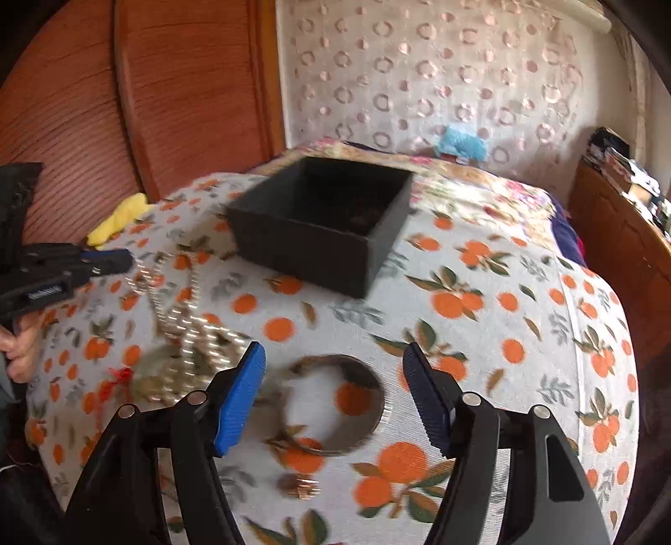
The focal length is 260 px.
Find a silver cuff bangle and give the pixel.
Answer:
(339, 411)

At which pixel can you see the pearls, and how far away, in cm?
(188, 323), 18.1 cm

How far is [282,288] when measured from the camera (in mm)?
203

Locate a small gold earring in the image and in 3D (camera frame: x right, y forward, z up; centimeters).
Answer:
(299,489), at (-1.7, 9.9, -10.4)

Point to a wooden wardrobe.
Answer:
(168, 84)

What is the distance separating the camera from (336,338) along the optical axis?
6.66 inches

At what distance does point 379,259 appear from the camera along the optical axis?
7.29 inches

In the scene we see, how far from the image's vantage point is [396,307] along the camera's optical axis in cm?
18.4

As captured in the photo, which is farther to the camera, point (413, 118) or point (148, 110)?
point (413, 118)

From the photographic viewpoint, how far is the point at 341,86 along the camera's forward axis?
161.1 centimetres

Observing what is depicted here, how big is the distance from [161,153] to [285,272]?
891 millimetres

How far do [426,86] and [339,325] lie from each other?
6.545 ft

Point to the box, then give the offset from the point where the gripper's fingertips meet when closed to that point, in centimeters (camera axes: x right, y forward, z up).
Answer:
(319, 227), offset (-1.0, 2.9, 7.1)

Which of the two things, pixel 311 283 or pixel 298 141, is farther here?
pixel 298 141

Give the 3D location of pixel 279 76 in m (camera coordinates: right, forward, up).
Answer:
(-0.471, 1.676, 1.790)

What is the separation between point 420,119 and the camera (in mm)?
1580

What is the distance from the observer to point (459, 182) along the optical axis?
101.7cm

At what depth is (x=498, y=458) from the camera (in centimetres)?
10.0

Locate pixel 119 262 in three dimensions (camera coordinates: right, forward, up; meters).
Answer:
(-0.181, 0.162, 0.017)

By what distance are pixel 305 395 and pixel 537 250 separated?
0.899 feet

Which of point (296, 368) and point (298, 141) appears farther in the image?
point (298, 141)

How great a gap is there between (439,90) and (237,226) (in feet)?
6.440
